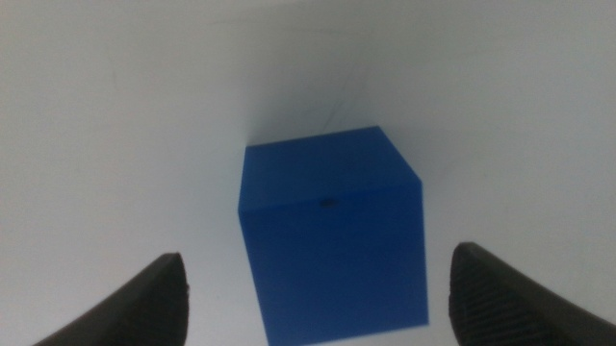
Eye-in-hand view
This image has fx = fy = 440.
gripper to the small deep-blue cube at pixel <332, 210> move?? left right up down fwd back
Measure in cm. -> right 0.3 cm, up 2.1 cm and forward 0.3 cm
